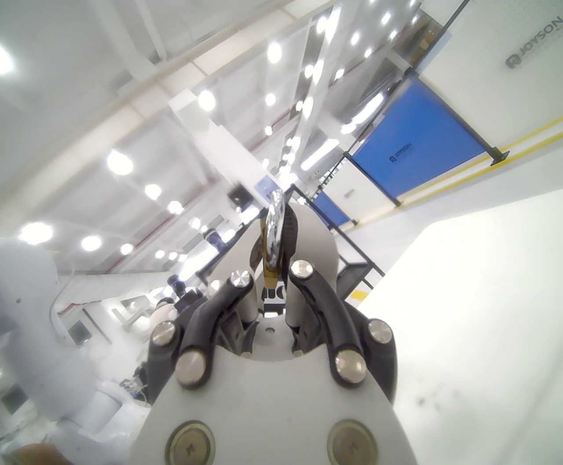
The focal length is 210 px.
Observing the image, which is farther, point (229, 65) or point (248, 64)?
point (248, 64)

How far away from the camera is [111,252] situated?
4823 mm

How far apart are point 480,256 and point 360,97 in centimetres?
762.2

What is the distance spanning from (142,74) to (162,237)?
13.500 ft

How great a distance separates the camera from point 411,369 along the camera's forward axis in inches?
12.11

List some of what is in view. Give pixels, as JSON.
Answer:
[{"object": "padlock", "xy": [273, 247]}]

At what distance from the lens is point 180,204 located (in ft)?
17.997

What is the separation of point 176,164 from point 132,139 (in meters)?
1.130

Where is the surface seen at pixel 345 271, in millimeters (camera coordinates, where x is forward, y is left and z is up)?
(1463, -473, -345)

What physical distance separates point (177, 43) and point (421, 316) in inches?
166.24

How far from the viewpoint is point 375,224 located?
3163 millimetres

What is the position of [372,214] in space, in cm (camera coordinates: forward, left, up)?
(347.8, -157.0, 13.2)

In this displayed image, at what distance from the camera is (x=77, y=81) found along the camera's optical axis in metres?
2.445

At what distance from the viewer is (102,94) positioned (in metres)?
2.786

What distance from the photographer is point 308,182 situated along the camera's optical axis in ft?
22.340

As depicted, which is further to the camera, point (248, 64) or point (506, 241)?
point (248, 64)

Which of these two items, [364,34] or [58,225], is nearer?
[58,225]

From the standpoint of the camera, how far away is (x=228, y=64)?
10.558ft
